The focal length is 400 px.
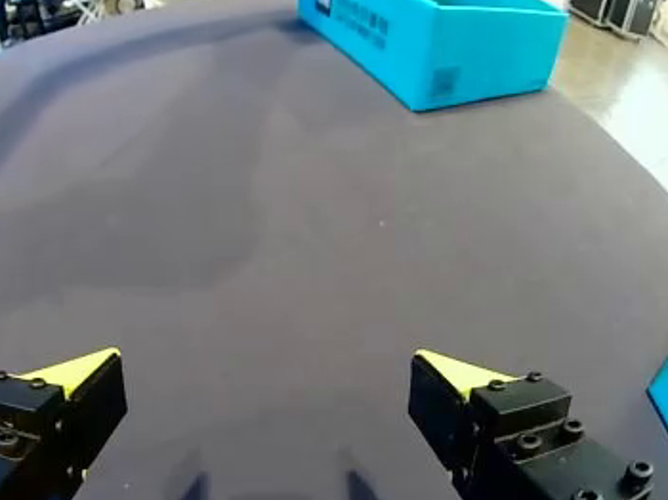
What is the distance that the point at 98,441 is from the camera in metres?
0.087

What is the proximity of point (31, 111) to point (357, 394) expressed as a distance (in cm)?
55.0

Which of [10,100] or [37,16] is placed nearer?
[10,100]

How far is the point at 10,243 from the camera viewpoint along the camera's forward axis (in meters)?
0.290

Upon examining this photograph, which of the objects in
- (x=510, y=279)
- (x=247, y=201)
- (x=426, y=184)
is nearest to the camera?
(x=510, y=279)

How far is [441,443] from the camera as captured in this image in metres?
0.089

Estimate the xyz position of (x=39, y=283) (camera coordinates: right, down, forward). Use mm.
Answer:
(-245, 34, 271)

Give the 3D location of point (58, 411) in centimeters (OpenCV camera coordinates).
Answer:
(-5.8, 3.8, 6.8)

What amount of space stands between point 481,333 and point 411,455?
0.110m

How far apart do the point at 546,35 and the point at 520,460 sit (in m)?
0.613

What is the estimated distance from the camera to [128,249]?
30.7 centimetres

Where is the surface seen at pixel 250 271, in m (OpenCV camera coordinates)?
(-0.064, 0.018, 0.309)

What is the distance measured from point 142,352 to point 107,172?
0.211 m

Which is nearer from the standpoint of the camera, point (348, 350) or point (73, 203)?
point (348, 350)

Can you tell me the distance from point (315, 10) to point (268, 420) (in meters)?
0.614

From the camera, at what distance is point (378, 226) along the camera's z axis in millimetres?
353

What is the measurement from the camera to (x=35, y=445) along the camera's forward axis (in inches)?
2.20

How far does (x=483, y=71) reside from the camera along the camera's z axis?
0.472m

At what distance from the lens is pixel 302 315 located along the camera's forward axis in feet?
0.954

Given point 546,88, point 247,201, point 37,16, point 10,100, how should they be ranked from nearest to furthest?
1. point 247,201
2. point 10,100
3. point 546,88
4. point 37,16

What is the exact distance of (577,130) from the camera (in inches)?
20.02

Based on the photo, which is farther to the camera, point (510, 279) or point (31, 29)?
point (31, 29)

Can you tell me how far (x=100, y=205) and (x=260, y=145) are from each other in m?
0.176
